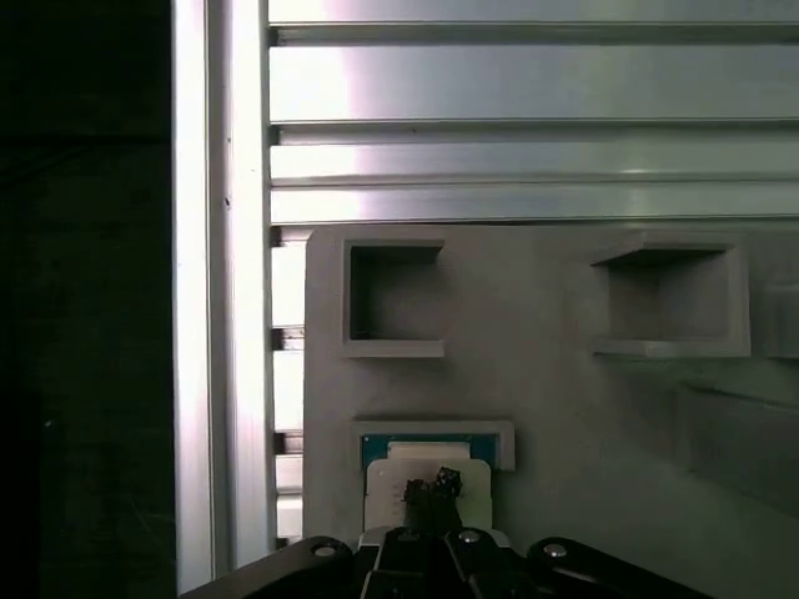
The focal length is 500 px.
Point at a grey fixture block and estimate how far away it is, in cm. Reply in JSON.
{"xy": [676, 286], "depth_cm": 17.7}
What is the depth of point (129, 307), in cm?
100.1
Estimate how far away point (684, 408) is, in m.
0.185
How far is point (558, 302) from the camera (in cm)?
18.8
